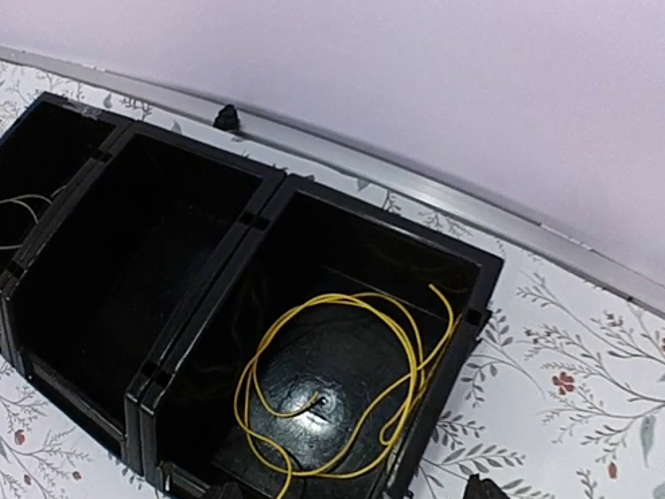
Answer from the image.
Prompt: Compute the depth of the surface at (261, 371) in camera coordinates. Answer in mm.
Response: 265 millimeters.

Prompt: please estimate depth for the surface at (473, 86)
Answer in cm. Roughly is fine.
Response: 26 centimeters.

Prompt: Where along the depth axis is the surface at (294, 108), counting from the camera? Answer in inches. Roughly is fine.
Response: 14 inches.

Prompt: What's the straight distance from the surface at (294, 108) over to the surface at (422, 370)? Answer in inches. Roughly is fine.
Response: 9 inches.

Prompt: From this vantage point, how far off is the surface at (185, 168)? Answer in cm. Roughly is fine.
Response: 28 centimeters.

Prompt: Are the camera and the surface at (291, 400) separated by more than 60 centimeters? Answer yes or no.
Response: No.

